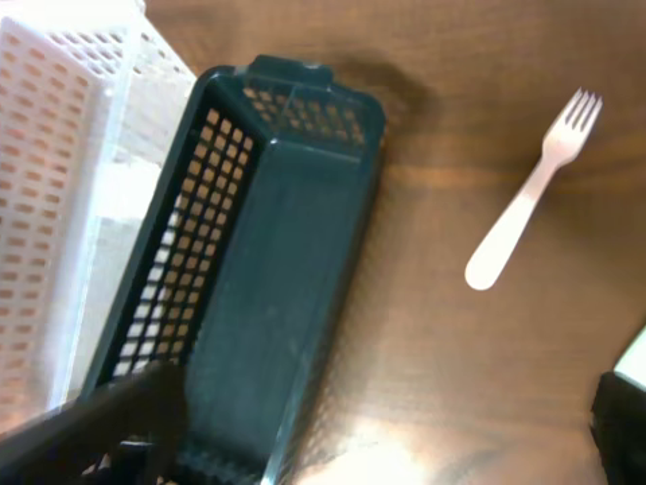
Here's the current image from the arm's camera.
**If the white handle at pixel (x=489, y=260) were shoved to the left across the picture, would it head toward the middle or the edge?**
The middle.

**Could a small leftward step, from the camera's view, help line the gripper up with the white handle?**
No.

